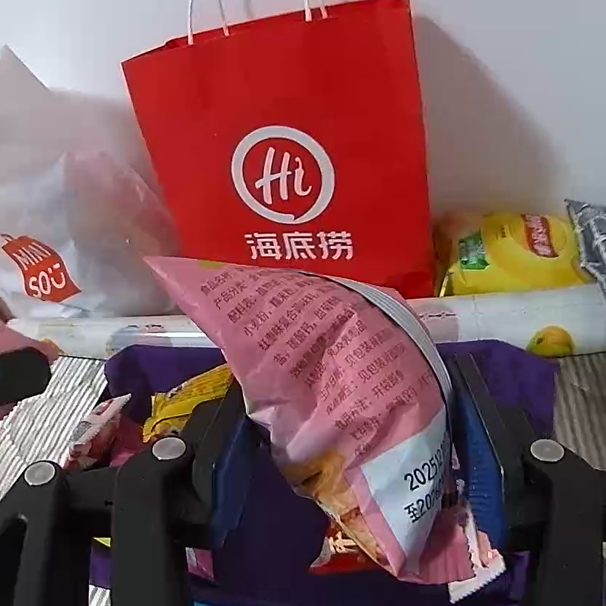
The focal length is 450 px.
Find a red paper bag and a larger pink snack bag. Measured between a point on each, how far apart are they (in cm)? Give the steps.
Red paper bag: pixel (282, 128), depth ≈ 31.8 cm
Larger pink snack bag: pixel (347, 397), depth ≈ 8.1 cm
Gap across the image ≈ 13.0 cm
Depth gap = 31.8 − 8.1 = 23.7 cm
Distance = √(gap across the image² + depth gap²) = √(13.0² + 23.7²) = 27.0 cm
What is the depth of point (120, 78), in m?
0.398
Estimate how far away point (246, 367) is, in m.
0.086
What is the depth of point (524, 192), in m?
0.448
